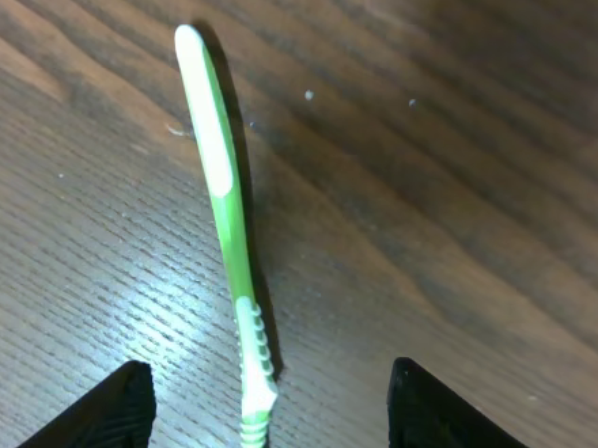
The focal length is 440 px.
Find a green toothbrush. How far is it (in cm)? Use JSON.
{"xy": [208, 114], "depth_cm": 13.2}
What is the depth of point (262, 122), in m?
0.140
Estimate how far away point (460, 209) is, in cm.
13.9
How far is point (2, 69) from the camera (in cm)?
14.5
